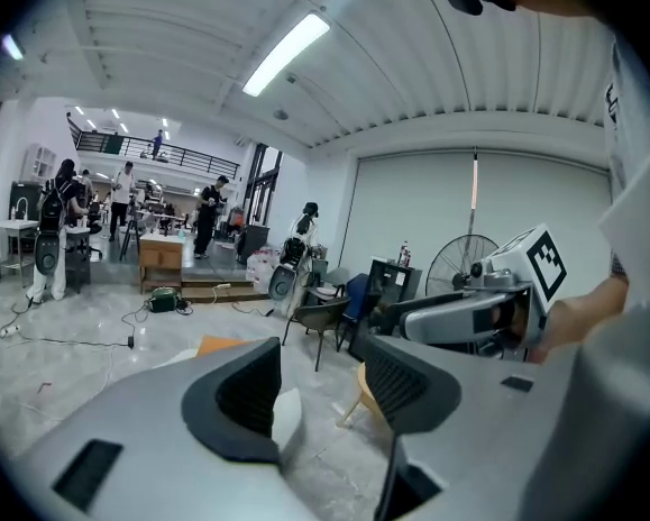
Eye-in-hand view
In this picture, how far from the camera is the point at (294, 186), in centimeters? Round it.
Measured from the camera, the point at (294, 186) is 335 cm away.

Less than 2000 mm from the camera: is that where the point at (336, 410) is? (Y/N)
Y

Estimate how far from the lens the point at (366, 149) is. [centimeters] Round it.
From the viewpoint of this photo, the point at (366, 149) is 215 cm away.

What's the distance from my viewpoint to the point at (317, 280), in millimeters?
The distance between the lens and the point at (317, 280) is 2382 mm.

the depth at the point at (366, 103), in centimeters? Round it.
The distance from the camera to the point at (366, 103) is 152 cm.

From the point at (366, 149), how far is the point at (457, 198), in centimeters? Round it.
Between the point at (366, 149) and the point at (457, 198), the distance is 139 cm.

